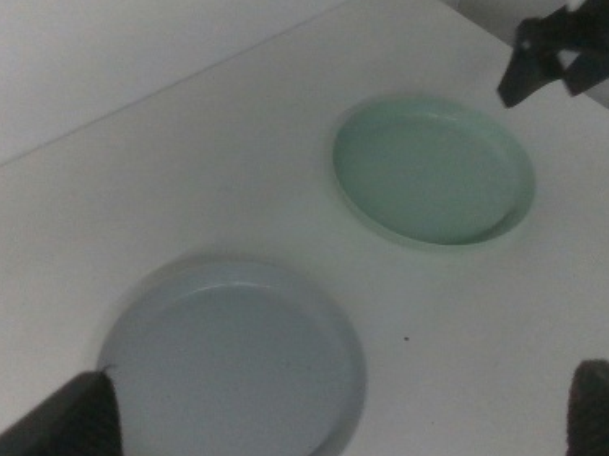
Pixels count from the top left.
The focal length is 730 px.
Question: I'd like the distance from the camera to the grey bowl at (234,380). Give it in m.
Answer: 0.527

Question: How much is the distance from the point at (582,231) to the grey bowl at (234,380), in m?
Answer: 0.340

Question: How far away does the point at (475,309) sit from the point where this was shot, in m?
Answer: 0.590

